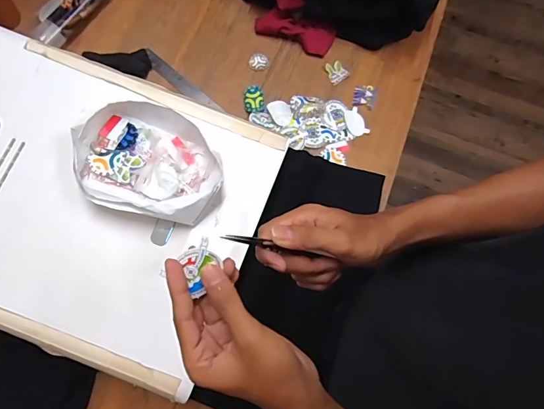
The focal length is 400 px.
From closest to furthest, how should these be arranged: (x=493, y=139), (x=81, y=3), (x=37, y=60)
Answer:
1. (x=37, y=60)
2. (x=81, y=3)
3. (x=493, y=139)

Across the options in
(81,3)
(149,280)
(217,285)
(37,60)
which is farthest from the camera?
(81,3)

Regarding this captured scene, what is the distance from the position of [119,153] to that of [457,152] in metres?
1.47

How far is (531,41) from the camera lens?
1828 millimetres

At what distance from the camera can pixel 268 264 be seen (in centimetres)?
35.9

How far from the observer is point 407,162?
162.3cm

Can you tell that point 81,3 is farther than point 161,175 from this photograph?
Yes

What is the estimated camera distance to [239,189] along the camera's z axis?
1.913ft

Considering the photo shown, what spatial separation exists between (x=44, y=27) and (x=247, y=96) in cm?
41.5

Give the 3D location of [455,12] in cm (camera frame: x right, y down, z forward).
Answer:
(80.8, -84.3, 181.5)

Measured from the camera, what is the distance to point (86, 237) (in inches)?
21.56

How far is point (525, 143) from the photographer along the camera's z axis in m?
1.71

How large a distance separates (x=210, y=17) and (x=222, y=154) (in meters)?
0.41

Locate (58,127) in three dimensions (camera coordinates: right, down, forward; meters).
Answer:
(-0.315, -0.112, 0.579)

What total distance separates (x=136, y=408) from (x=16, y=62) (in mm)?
582

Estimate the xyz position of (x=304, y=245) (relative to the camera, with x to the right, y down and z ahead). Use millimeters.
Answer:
(27, 35, 344)

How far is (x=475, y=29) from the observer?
1.82m

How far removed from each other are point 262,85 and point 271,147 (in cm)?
24.9

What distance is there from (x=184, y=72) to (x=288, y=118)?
0.23m

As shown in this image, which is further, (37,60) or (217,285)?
(37,60)

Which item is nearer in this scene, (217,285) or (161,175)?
(217,285)

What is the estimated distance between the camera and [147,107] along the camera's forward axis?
1.826 ft

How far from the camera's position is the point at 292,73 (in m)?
0.82
